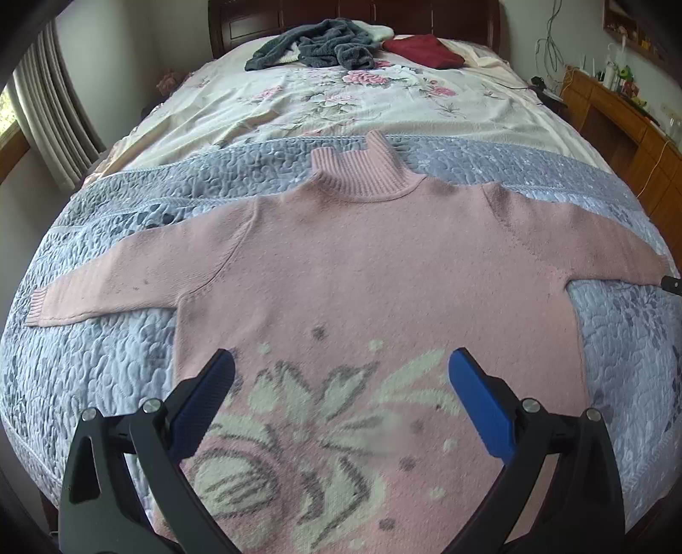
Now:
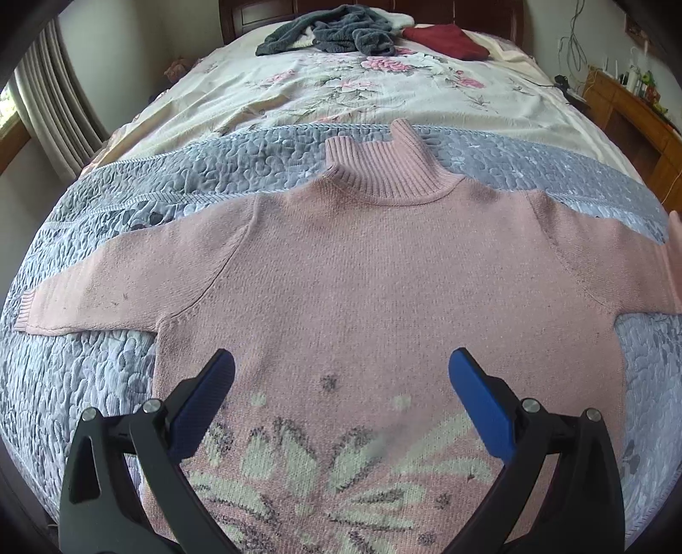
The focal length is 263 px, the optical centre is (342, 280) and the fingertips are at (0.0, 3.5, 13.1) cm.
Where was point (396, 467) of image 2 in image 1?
[374, 397]
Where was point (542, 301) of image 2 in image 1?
[493, 269]
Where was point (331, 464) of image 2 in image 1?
[322, 396]
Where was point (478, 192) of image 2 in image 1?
[438, 188]
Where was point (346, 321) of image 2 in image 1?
[330, 289]
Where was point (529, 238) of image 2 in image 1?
[482, 222]
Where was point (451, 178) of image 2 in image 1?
[415, 178]
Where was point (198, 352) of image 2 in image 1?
[213, 318]
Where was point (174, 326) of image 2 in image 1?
[192, 300]
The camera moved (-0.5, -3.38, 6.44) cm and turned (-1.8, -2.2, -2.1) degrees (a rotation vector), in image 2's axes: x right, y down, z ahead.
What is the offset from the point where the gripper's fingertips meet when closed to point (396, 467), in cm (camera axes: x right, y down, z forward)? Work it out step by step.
Same point in image 1: (374, 397)
Lens distortion: too large to triangulate
Depth by eye ≈ 14.2 cm
Right of the camera ≈ 3.6 cm
Down from the camera ≈ 12.7 cm
Offset = (right, down, depth) - fingertips = (3.6, 12.7, 14.2) - (0.0, 3.5, 13.1) = (3.6, 9.2, 1.1) cm
Between the fingers? no
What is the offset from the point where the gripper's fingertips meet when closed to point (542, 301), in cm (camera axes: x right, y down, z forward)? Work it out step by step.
Same point in image 1: (493, 269)
Lens distortion: too large to triangulate
Depth by eye ≈ 19.2 cm
Right of the camera ≈ 18.6 cm
Down from the camera ≈ 2.0 cm
Offset = (right, down, depth) - fingertips = (18.6, 2.0, 19.2) - (0.0, 3.5, 13.1) = (18.6, -1.5, 6.1) cm
Between the fingers? no
